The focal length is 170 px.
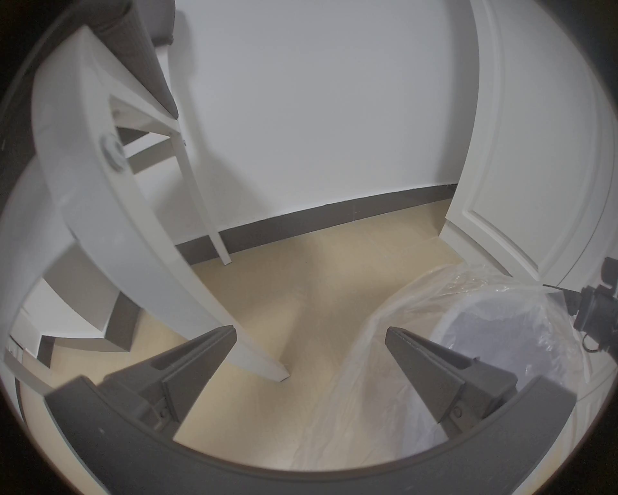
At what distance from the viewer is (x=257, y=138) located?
35.5 centimetres

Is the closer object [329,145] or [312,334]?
[312,334]

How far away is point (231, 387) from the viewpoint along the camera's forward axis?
0.248 m

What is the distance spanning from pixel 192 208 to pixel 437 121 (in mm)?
902

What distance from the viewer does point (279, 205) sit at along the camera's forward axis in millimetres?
496

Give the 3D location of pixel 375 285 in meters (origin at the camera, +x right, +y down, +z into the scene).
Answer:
(0.172, 0.098, 0.412)

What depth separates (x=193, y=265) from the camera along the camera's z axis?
502 millimetres

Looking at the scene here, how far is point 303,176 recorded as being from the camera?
1.510ft

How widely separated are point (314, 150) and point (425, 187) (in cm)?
55.0

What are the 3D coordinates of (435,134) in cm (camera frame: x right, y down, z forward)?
(49.5, -44.5, 47.8)

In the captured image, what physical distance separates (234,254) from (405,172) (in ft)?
2.281

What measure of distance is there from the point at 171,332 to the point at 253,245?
360mm

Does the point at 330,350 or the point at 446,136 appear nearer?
the point at 330,350

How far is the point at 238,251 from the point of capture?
1.770 ft

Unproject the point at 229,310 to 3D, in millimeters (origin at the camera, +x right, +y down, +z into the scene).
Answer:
(-200, 157, 381)

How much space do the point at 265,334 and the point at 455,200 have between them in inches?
25.94

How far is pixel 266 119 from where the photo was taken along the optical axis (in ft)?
1.089

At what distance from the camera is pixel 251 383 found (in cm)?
25.7

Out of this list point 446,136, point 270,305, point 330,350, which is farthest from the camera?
point 446,136

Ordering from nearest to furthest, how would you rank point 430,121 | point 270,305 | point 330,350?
point 330,350 < point 270,305 < point 430,121

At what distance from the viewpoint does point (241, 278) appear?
0.457 m

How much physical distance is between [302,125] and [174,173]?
0.344 m

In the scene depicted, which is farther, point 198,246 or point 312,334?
point 198,246
